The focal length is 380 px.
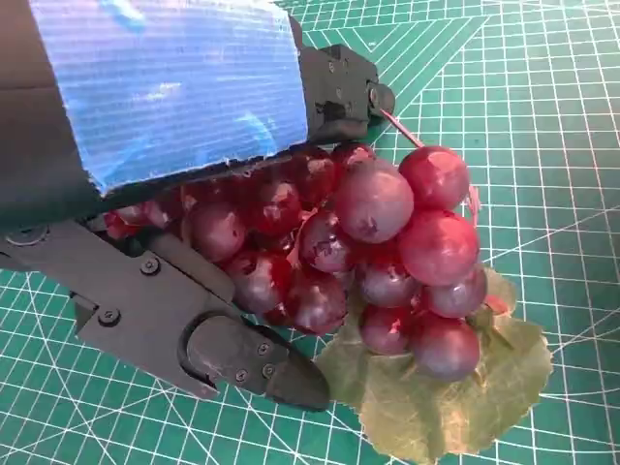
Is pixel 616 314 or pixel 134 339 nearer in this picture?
pixel 134 339

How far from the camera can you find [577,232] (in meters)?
0.131

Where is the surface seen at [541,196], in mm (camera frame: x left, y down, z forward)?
(-87, -15, 141)

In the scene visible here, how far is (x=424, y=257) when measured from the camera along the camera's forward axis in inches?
3.25

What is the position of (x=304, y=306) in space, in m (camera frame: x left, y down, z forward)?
(0.001, 0.020, 0.107)

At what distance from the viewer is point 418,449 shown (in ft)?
0.310

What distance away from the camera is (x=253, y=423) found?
123mm

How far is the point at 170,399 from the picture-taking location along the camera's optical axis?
13.3 cm

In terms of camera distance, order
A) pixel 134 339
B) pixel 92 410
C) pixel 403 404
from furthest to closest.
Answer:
pixel 92 410 > pixel 403 404 > pixel 134 339

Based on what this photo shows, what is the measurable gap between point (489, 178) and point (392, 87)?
0.071 metres

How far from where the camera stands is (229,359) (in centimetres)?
8.6

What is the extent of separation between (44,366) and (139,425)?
0.053 metres

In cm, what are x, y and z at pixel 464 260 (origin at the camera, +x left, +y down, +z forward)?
(-3.3, 0.5, 8.1)

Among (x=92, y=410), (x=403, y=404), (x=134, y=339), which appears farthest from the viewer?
(x=92, y=410)

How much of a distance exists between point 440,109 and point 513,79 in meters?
0.038

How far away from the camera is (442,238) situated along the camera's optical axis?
3.19 inches

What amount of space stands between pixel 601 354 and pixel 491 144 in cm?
8.8

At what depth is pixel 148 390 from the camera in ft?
0.446

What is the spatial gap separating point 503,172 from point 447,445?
0.345 ft

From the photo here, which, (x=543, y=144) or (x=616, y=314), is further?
(x=543, y=144)

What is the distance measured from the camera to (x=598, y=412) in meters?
0.104

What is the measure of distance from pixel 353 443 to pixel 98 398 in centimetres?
9.4

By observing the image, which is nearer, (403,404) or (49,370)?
(403,404)
